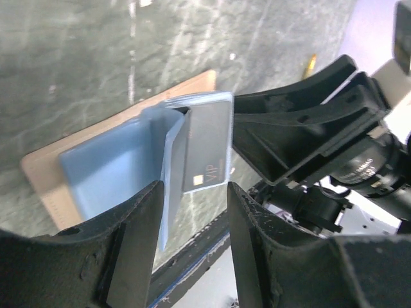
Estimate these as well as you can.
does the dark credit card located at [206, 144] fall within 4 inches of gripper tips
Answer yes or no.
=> Yes
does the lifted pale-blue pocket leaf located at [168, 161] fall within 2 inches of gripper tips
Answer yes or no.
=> Yes
